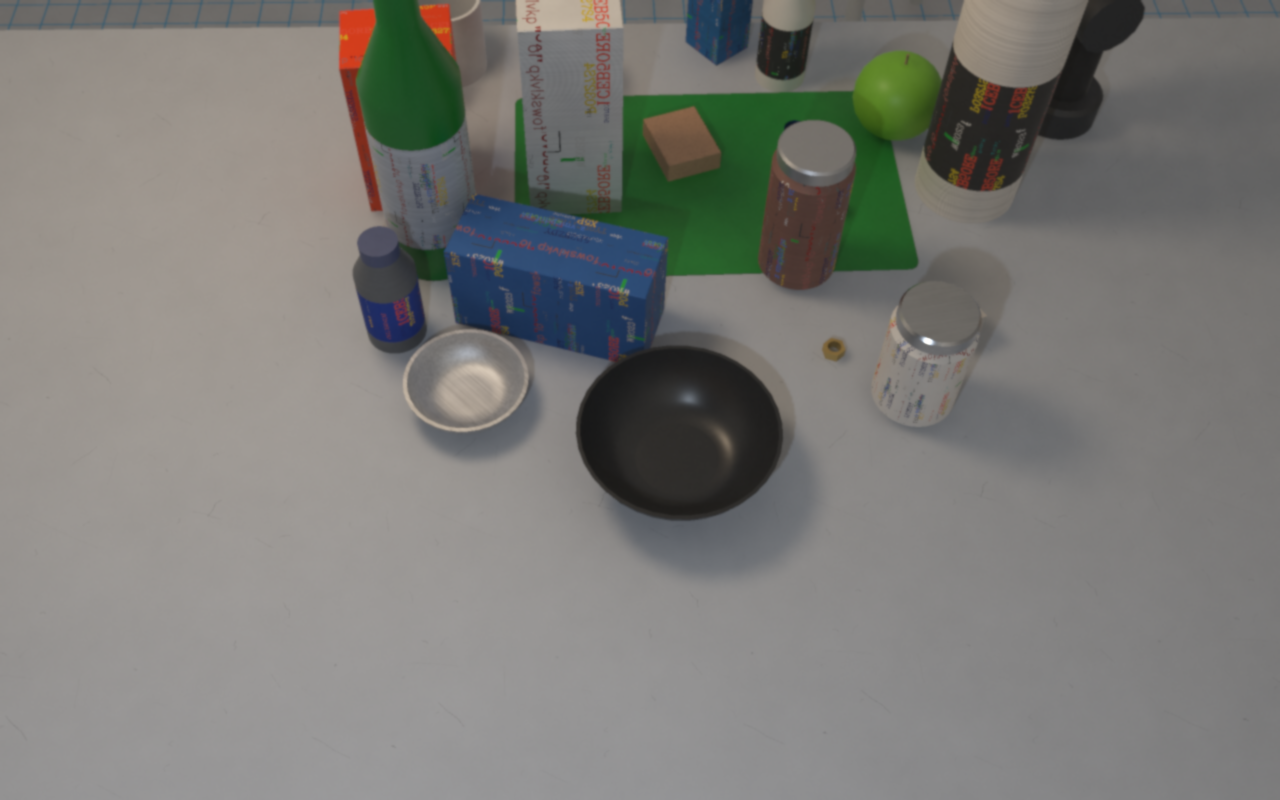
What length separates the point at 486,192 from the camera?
44.25 inches

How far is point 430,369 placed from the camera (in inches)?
39.48

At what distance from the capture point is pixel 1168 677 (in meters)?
0.881

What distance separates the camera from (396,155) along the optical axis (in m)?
0.948

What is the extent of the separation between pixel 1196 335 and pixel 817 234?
33.0 cm

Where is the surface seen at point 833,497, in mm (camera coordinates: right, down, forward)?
(145, 73, 956)

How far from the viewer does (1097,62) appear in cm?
112.3

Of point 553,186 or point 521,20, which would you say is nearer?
point 521,20

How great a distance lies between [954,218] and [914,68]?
0.136 metres

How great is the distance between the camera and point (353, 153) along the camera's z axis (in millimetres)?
1148

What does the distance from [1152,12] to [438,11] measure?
1.934 metres

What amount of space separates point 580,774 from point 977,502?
35.7 cm

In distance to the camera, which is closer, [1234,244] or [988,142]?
[988,142]

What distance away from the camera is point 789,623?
2.946 feet

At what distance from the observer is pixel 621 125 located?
3.372 feet

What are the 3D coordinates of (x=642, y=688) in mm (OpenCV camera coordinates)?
(2, 196, 869)

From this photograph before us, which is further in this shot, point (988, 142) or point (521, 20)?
point (988, 142)
